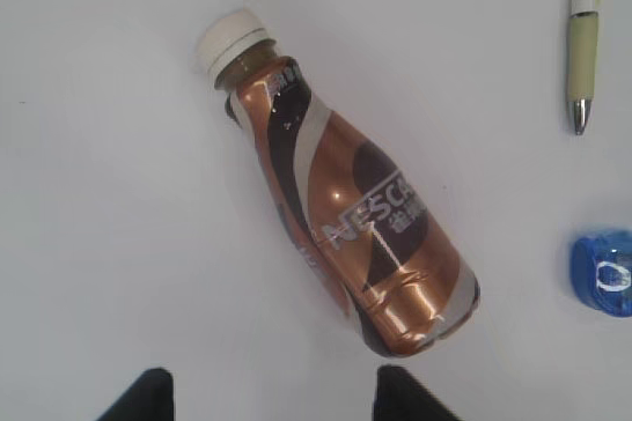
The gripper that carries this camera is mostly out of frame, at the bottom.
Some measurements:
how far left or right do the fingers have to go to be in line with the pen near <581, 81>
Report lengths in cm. 14.4 cm right
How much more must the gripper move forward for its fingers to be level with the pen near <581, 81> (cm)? 17.8 cm
